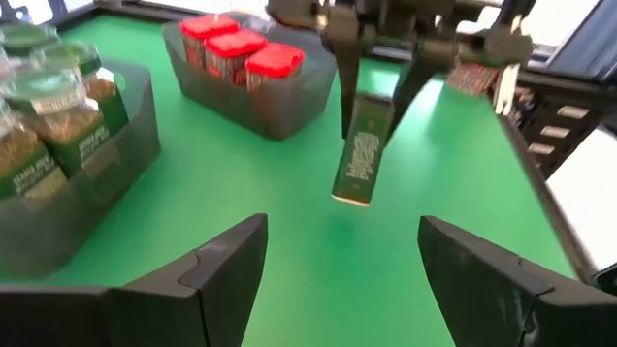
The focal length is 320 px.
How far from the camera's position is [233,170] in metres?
0.333

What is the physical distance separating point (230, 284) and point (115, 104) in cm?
26.8

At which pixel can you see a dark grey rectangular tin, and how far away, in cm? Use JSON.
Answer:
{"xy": [363, 153], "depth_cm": 22.8}

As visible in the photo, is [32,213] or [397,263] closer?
[32,213]

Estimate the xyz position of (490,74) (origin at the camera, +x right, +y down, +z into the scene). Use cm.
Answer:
(28.4, -15.5, 48.6)

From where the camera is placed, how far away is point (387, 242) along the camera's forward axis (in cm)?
28.4

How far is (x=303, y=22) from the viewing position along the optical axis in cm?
21.5

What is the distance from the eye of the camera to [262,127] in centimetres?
36.5

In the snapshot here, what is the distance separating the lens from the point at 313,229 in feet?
0.941

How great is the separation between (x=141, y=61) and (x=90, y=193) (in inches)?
12.30

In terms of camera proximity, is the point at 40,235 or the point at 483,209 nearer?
the point at 40,235

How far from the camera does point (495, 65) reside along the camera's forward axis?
0.675ft

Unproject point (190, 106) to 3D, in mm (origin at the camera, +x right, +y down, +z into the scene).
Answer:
(-154, -88, 410)

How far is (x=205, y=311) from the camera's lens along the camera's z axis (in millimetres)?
63

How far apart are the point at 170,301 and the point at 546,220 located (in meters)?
0.389

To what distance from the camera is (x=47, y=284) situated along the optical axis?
0.742 ft

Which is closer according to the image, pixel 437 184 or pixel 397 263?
pixel 397 263

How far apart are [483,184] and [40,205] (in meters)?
0.405
